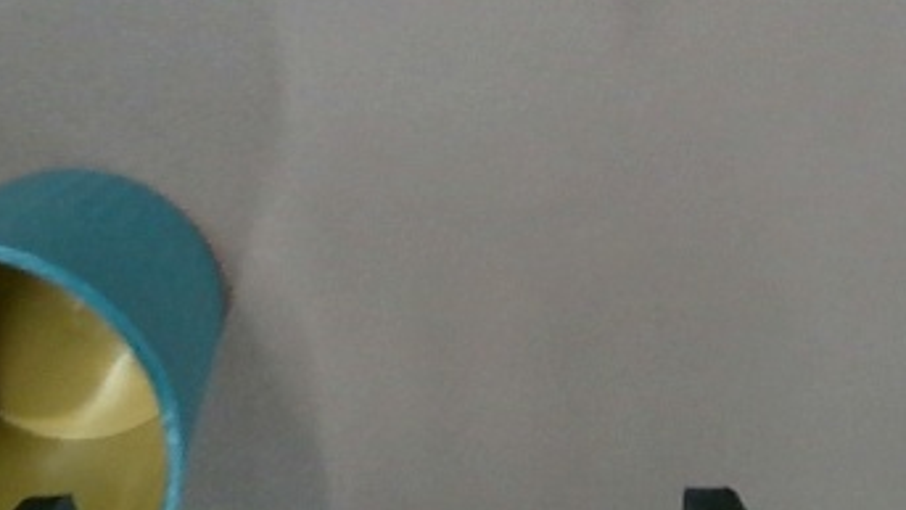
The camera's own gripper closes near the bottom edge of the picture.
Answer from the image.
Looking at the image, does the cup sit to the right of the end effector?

no

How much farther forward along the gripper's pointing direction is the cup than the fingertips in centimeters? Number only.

9.0

